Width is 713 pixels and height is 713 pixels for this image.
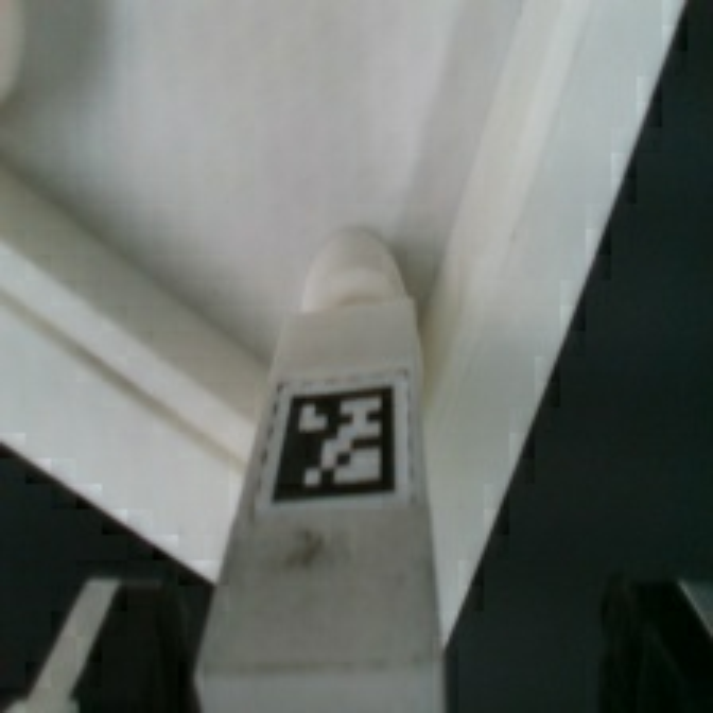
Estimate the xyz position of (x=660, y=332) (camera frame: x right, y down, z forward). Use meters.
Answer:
(0.099, -0.003, 0.168)

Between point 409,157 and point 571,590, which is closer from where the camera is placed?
point 409,157

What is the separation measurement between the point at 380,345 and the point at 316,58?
59 mm

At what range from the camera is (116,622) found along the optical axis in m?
0.074

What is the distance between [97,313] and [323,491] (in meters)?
0.075

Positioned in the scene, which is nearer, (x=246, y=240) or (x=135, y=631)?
(x=135, y=631)

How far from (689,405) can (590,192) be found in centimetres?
8.0

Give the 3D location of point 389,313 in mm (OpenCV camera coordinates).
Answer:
(6, -5, 115)

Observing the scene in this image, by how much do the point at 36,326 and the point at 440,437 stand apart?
0.103 metres

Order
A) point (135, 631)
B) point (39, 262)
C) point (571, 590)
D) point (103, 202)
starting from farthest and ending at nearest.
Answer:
1. point (571, 590)
2. point (103, 202)
3. point (39, 262)
4. point (135, 631)

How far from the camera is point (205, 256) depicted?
14.9 cm

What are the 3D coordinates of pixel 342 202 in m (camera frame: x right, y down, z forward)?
(-0.006, -0.025, 0.149)

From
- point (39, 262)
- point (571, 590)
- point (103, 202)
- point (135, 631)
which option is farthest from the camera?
point (571, 590)

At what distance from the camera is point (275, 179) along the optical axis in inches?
5.76

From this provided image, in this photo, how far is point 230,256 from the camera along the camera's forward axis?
15.0 cm

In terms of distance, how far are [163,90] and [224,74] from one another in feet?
0.055

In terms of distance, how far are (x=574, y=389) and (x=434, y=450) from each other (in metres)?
0.061

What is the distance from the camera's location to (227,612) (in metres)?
0.069

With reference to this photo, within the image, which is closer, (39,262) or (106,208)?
(39,262)

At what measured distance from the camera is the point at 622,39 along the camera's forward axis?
0.120 metres

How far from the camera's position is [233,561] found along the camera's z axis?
7.5 centimetres

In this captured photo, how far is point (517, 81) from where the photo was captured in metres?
0.133

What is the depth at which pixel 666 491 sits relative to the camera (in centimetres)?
18.0
